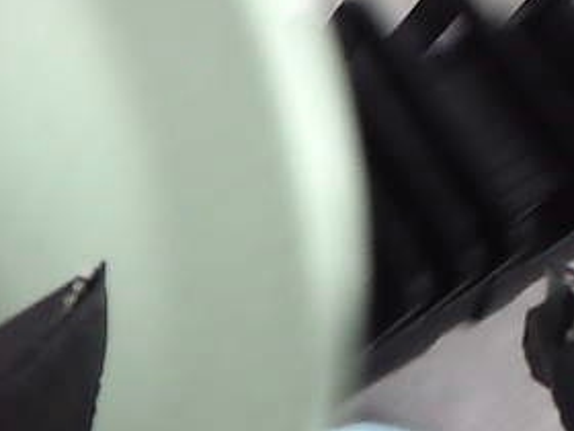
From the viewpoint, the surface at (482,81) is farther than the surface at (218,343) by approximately 18.1 cm.
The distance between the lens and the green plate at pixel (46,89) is 21.2 cm.
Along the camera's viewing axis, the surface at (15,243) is 22.9 cm out.
